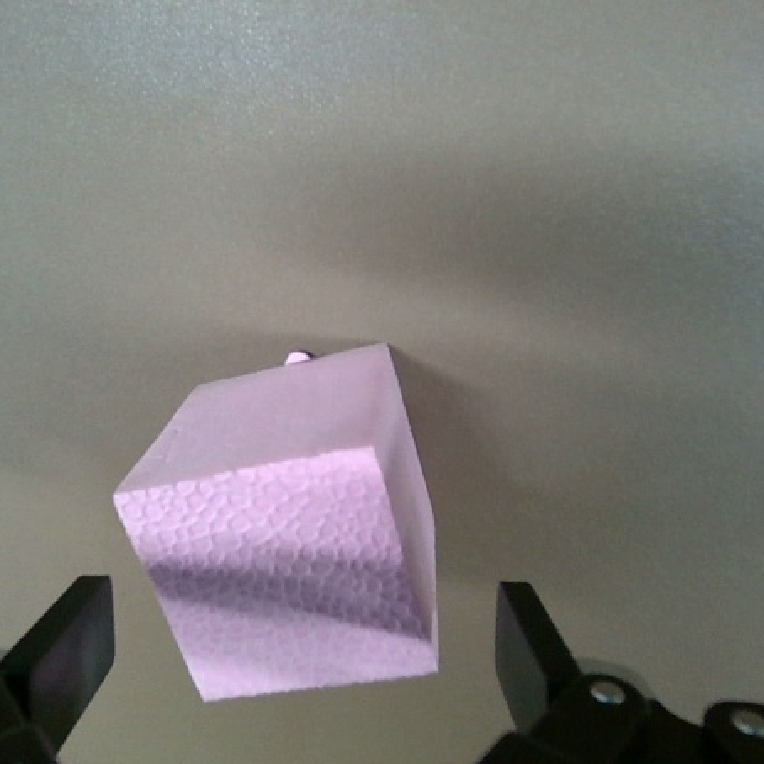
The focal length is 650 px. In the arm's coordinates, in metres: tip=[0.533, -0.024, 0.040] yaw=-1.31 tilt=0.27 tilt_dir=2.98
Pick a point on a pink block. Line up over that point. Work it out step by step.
Pink block: at (276, 507)
Spot straight below the gripper: (305, 613)
Offset right in the image ≈ -0.002 m
Offset up in the image ≈ 0.040 m
Image right, in the arm's axes = (cos(yaw), sin(yaw)) = (cos(-1.31), sin(-1.31)) = (0.258, -0.966)
Image up, in the arm's axes = (-sin(yaw), cos(yaw)) = (0.966, 0.258)
Move = offset right × image right + offset up × image up = -0.002 × (0.258, -0.966) + 0.040 × (0.966, 0.258) = (0.038, 0.012) m
Target = tip + move = (0.533, -0.024) + (0.038, 0.012) = (0.571, -0.012) m
Distance to move = √(0.038² + 0.012²) = 0.040 m
Lined up to begin with (within 0.02 m)? 0.040 ≥ 0.02, so no
